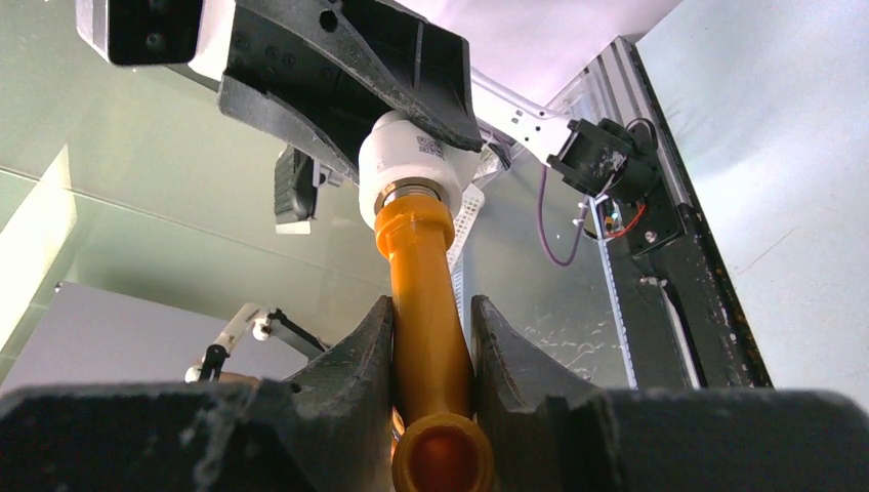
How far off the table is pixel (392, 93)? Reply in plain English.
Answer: It's 43.3 centimeters up.
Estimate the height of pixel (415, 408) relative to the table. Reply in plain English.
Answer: It's 42.1 centimeters up.
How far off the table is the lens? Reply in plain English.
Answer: The camera is at 47.4 centimeters.
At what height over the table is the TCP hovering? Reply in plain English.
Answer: The drop is 40.3 centimeters.
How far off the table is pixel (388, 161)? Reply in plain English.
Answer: It's 43.0 centimeters up.
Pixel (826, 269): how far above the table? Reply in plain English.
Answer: Its height is 0.0 centimeters.
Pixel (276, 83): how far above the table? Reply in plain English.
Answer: Its height is 47.1 centimeters.
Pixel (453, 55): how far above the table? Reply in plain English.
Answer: It's 40.6 centimeters up.
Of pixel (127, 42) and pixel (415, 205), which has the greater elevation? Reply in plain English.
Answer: It's pixel (127, 42).
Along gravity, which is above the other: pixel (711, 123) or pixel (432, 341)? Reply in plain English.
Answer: Pixel (432, 341) is higher.
